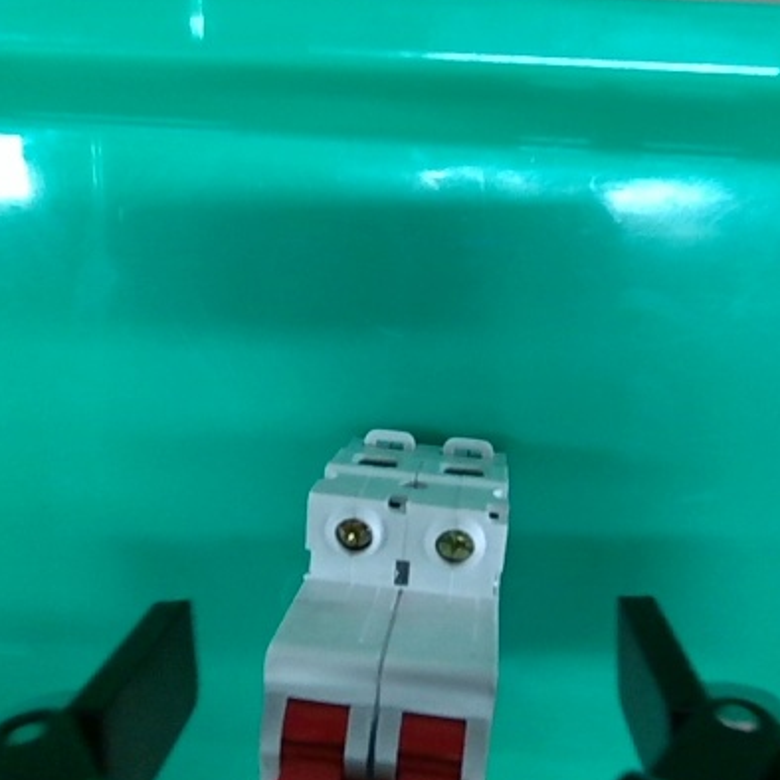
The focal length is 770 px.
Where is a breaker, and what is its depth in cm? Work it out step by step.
Pixel: (392, 652)
Endpoints: (283, 616), (498, 630)
Apparent size = sqrt((498 - 283)^2 + (630 - 616)^2) = 215 px
Actual size: about 3.6 cm
Depth = focal length * actual size / apparent size = 770 * 3.6 / 215 = 12.9 cm
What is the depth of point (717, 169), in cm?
16.2
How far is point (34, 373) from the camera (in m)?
0.178
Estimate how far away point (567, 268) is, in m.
0.167
